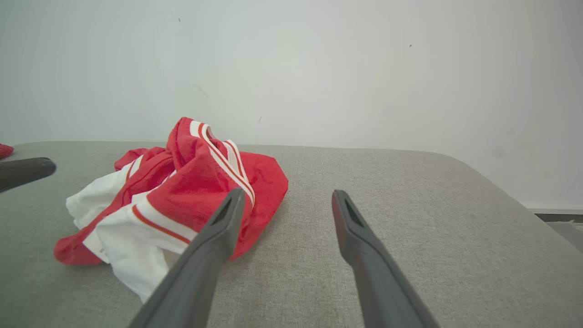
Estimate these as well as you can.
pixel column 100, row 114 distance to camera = 0.655 m
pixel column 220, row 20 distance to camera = 0.530 m
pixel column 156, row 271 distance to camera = 0.166 m
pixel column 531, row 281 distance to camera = 0.200 m
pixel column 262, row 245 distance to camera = 0.221 m
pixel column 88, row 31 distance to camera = 0.550 m
